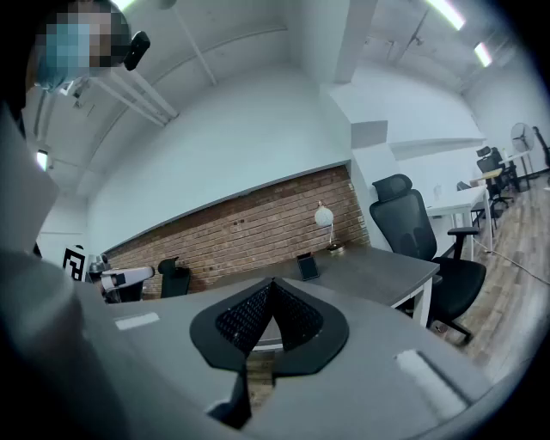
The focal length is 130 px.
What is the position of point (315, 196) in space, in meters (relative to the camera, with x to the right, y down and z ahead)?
(0.351, -0.179, 1.098)

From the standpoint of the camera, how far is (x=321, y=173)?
3.620 ft

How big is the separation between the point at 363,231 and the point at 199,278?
1.649 meters

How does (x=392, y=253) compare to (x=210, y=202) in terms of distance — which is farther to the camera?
(x=210, y=202)

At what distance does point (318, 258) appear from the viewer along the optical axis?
0.882 meters

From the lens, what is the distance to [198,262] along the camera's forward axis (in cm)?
116.0

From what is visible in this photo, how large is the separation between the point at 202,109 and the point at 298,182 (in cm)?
144.9

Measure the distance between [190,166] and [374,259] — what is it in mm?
1610

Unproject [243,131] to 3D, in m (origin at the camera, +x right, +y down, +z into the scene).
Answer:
(-0.298, -0.790, 1.063)

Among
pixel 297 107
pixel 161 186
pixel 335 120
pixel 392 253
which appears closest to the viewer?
pixel 392 253

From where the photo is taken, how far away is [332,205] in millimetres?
1078

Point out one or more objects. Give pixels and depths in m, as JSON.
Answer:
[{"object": "pen holder", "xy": [307, 265], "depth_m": 0.613}]

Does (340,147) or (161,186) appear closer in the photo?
(340,147)

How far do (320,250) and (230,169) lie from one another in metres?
1.033

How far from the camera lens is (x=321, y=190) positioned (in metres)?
1.096

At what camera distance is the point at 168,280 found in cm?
95.4

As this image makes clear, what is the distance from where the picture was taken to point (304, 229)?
108.9cm

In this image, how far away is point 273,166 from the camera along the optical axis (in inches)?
39.80
